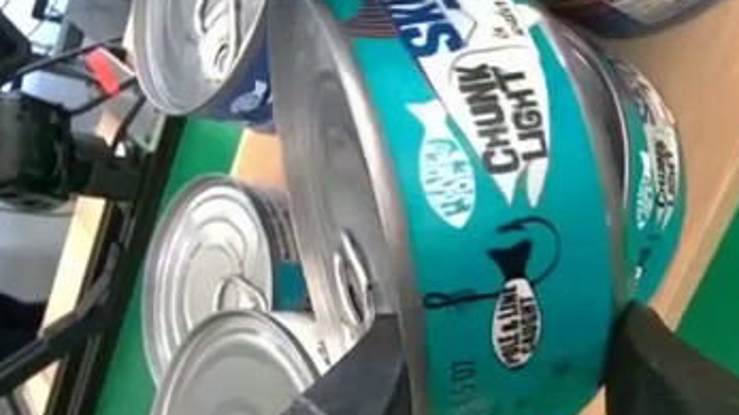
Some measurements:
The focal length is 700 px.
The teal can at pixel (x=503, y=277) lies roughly 0.8 inches from the fingertips.
